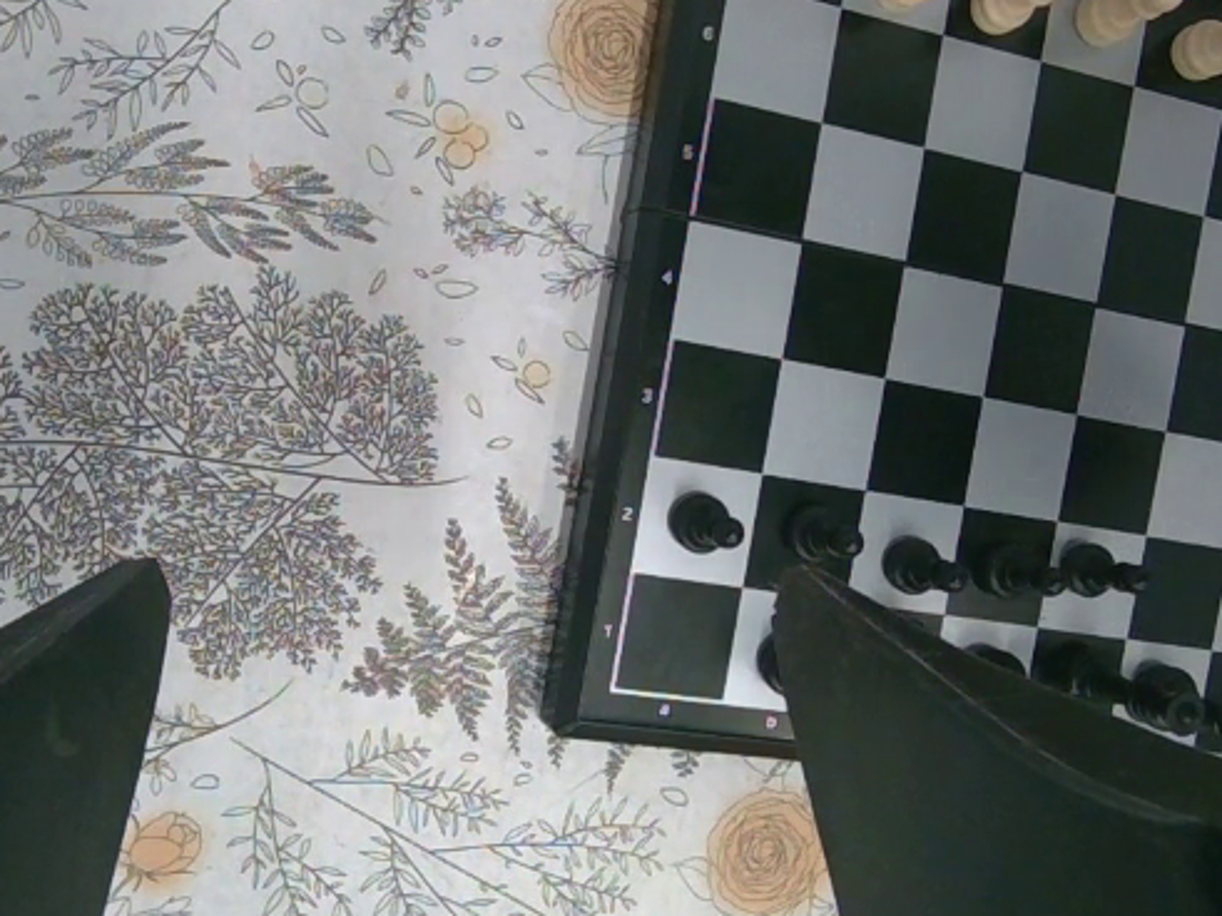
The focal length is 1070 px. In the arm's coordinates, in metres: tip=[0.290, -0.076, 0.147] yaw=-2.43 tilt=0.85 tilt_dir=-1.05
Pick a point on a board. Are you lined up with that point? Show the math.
Board: pixel (1031, 285)
Where the gripper would land if lowered vertically: (372, 500)
Error right in the picture ≈ 0.186 m
Error up in the picture ≈ 0.061 m
Picture right, in the arm's axes = (cos(yaw), sin(yaw)) = (cos(-2.43), sin(-2.43)) = (-0.757, -0.653)
Picture up, in the arm's axes = (-sin(yaw), cos(yaw)) = (0.653, -0.757)
Move = error right × picture right + error up × picture up = 0.186 × (-0.757, -0.653) + 0.061 × (0.653, -0.757) = (-0.101, -0.168) m
Target = tip + move = (0.290, -0.076) + (-0.101, -0.168) = (0.189, -0.244) m
Distance to move = √((-0.101)² + (-0.168)²) = 0.196 m
Lined up (within 0.02 m)? 0.196 ≥ 0.02, so no
